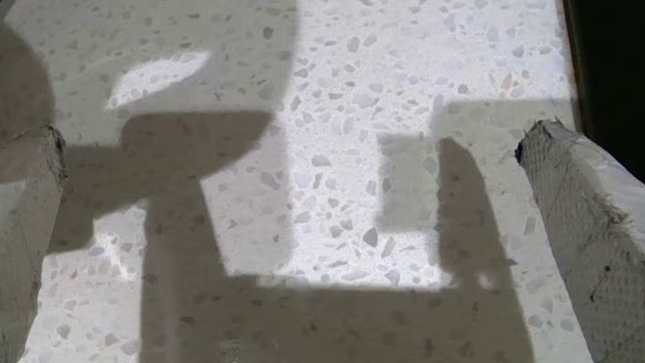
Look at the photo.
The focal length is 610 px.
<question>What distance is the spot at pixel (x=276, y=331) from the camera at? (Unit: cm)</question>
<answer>16.0 cm</answer>
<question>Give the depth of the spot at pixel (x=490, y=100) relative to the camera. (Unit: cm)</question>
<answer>18.0 cm</answer>
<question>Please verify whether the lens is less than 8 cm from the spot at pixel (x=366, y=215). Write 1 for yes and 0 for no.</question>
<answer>0</answer>
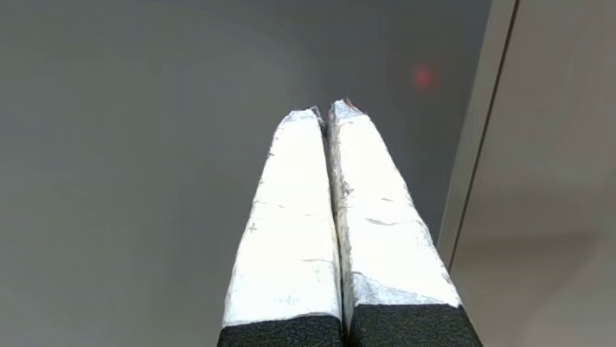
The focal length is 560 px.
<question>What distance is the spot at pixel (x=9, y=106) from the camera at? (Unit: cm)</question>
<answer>30.1 cm</answer>
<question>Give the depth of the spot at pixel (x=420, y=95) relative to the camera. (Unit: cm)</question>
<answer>33.4 cm</answer>
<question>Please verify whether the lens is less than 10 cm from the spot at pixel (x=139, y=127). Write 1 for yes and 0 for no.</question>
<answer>0</answer>
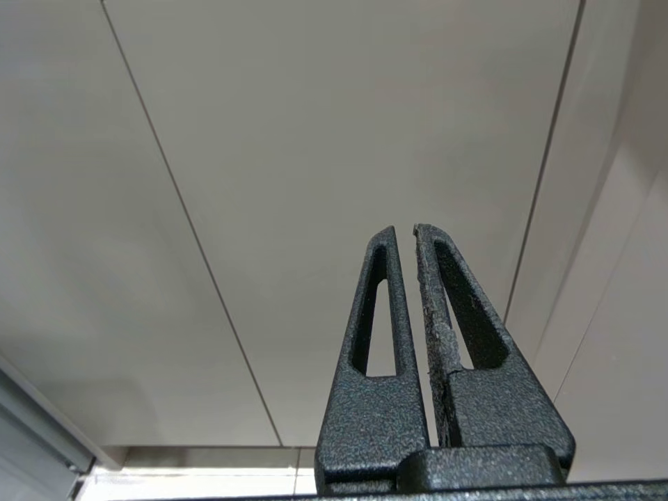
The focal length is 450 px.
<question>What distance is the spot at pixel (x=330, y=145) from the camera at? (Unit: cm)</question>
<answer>35.2 cm</answer>
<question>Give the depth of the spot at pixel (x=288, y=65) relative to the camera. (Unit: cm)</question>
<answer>31.4 cm</answer>
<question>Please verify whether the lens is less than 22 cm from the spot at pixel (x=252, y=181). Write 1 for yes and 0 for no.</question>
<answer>0</answer>
